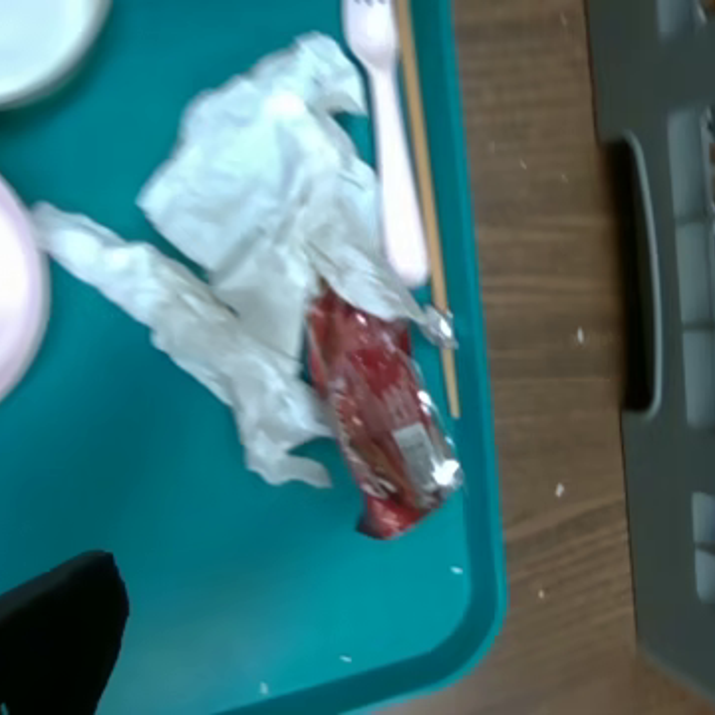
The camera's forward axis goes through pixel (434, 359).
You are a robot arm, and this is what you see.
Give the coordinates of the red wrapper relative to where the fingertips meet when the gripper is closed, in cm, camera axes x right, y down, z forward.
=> (-1.3, 1.3, 19.4)
